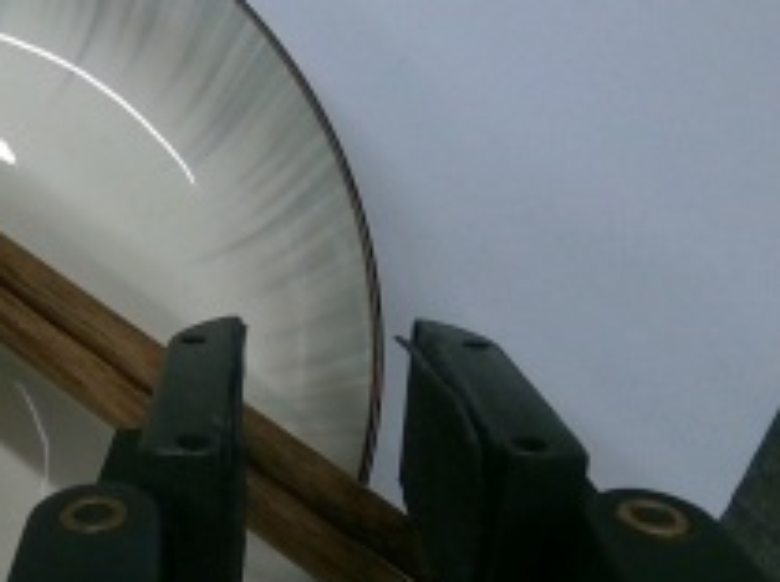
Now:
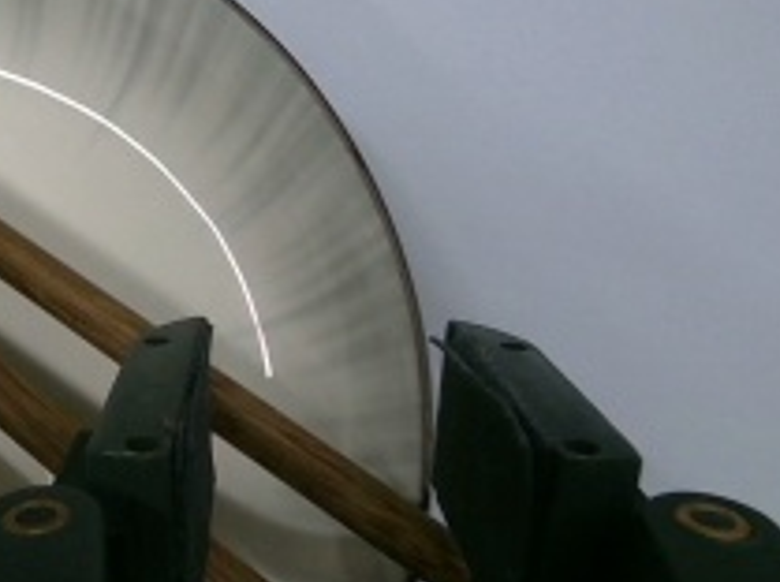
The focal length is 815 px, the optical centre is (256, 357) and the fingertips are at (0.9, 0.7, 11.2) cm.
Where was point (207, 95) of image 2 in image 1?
[164, 42]
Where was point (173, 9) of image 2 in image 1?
out of view
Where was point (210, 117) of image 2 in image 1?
[168, 66]
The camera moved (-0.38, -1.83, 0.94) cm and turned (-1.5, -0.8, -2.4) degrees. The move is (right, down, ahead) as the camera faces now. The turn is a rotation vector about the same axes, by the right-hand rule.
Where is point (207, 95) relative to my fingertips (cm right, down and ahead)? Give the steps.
In image 1: (164, 42)
Lens distortion: small
Without the rotation = (164, 42) rotated by (1.5, 0.8, 2.4) degrees = (188, 14)
Shift in y = 14 - 95 = -81 px
Pixels from centre = 14 - 357 = -343 px
Depth = (focal length * move down - pixels from centre * move ahead) / shift = (815 * (-1.83) - (-343) * 0.94) / (-81) = (-1491.45 - (-322.42)) / (-81) = -1169.03 / (-81) = 14.4 cm
Right of the camera = (x - centre x) * depth / focal length = (207 - 256) * 14.4 / 815 = -0.9 cm
Down from the camera = (y - centre y) * depth / focal length = (95 - 357) * 14.4 / 815 = -4.6 cm
From the fingertips = (right, down, depth) - fingertips = (-0.9, -4.6, 14.4) - (0.9, 0.7, 11.2) = (-1.8, -5.3, 3.2) cm
Would the fingertips close on that exact spot? no
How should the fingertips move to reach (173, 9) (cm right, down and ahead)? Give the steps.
In image 1: out of view, so can't triangulate
Depth by eye ~ 13.3 cm
Right of the camera = (x - centre x) * depth / focal length = (173 - 256) * 13.3 / 815 = -1.4 cm
Down from the camera = (y - centre y) * depth / focal length = (9 - 357) * 13.3 / 815 = -5.7 cm
From the fingertips = (right, down, depth) - fingertips = (-1.4, -5.7, 13.3) - (0.9, 0.7, 11.2) = (-2.3, -6.4, 2.1) cm
Would the fingertips close on that exact spot? no
